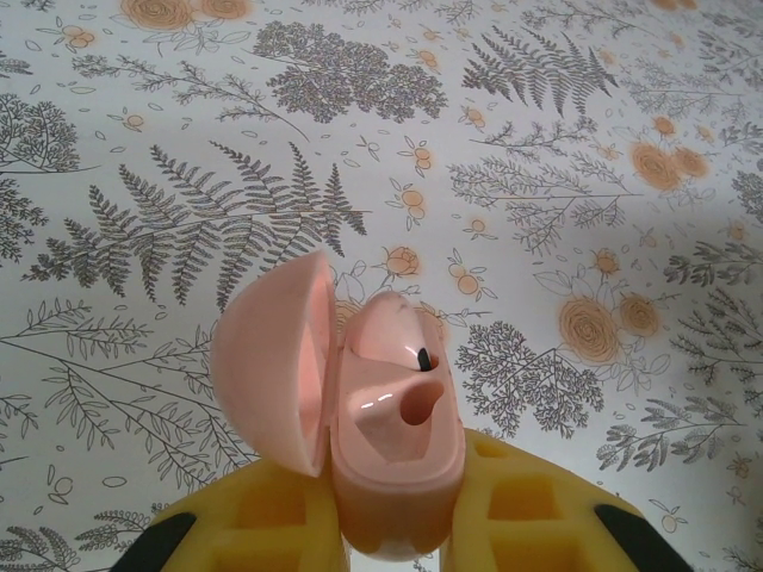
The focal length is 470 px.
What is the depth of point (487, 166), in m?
0.306
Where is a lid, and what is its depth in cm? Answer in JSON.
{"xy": [274, 340], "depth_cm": 6.4}
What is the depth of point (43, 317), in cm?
19.3
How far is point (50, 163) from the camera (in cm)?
22.3
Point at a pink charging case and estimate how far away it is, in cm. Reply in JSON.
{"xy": [301, 392], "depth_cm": 6.1}
